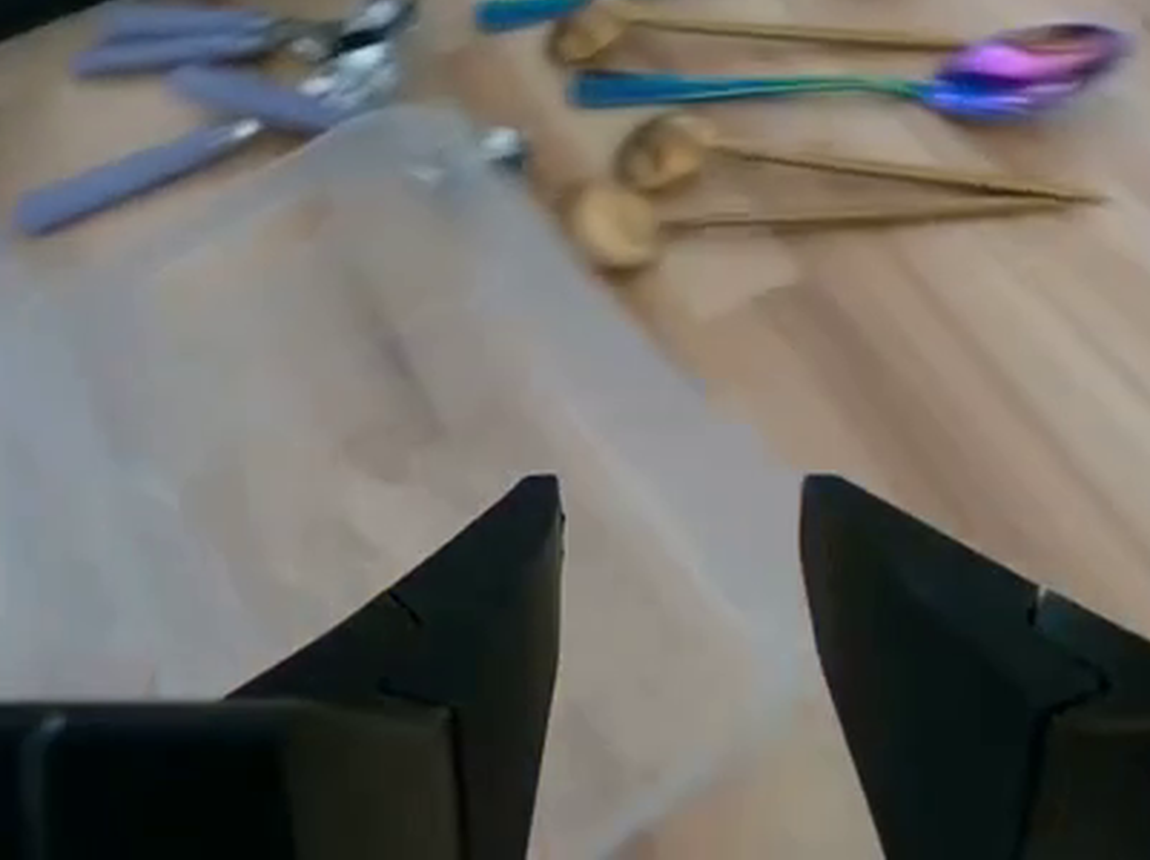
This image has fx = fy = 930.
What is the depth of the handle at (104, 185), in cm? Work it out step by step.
Real size: about 10.7 cm
Endpoints: (15, 223), (256, 123)
Size in the image = sqrt((256 - 15)^2 + (223 - 123)^2) = 261 px
Depth = focal length * real size / size in the image = 930 * 10.7 / 261 = 38.1 cm
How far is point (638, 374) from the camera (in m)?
0.321
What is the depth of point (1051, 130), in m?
0.361
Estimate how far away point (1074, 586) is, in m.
0.274
